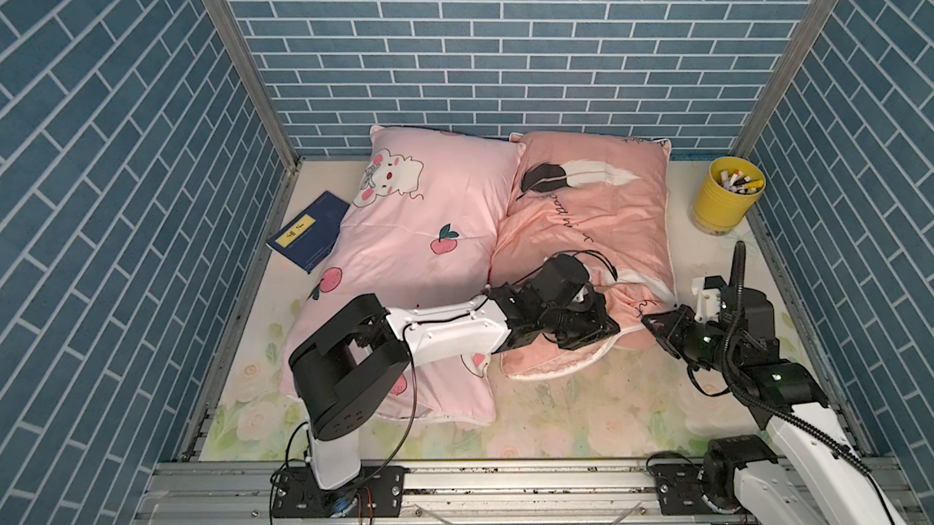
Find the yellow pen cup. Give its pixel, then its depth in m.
(731, 189), 0.990 m
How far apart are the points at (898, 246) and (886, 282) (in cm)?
6.9
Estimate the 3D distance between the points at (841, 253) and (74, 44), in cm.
129.5
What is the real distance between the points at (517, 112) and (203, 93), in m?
0.669
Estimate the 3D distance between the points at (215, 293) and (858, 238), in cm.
123.4
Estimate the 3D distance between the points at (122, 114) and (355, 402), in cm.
59.3
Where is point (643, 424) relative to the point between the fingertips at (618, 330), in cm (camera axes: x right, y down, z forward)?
4.8, 17.2, 2.1
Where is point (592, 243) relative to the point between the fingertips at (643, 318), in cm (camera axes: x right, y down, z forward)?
-6.2, -11.9, 13.0
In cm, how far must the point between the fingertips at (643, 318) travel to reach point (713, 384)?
20.4
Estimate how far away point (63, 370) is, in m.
0.606
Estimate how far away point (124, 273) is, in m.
0.707
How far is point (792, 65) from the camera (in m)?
1.035
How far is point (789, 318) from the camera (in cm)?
95.8
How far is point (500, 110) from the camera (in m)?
1.156
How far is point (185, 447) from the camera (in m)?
0.839
